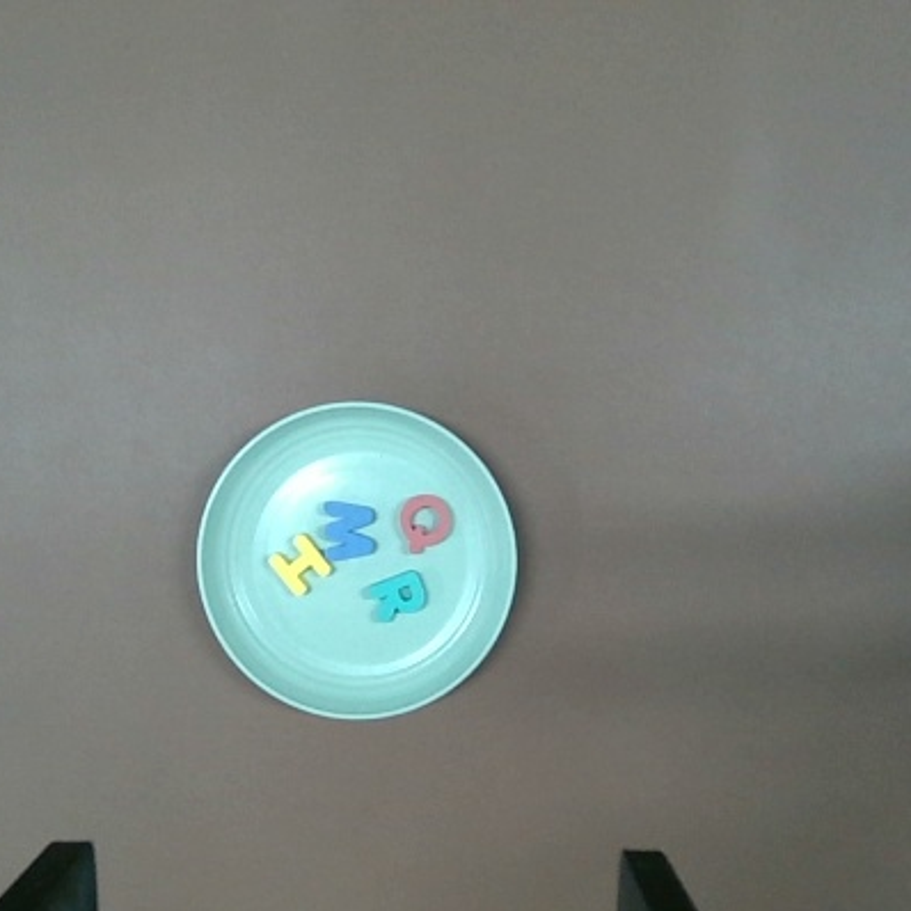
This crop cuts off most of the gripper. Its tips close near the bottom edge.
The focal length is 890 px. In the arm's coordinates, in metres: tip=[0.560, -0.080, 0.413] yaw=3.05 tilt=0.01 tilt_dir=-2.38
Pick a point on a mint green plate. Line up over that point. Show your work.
Mint green plate: pixel (390, 623)
Spot straight below the gripper: (396, 604)
Offset right in the picture ≈ -0.004 m
Offset up in the picture ≈ -0.012 m
Picture right, in the arm's axes = (cos(yaw), sin(yaw)) = (cos(3.05), sin(3.05)) = (-0.996, 0.091)
Picture up, in the arm's axes = (-sin(yaw), cos(yaw)) = (-0.091, -0.996)
Move = offset right × picture right + offset up × picture up = -0.004 × (-0.996, 0.091) + (-0.012) × (-0.091, -0.996) = (0.005, 0.012) m
Goal = tip + move = (0.560, -0.080) + (0.005, 0.012) = (0.565, -0.068) m
Length of the move = √(0.005² + 0.012²) = 0.013 m
Lined up before the move (within 0.02 m)? 0.013 < 0.02, so yes
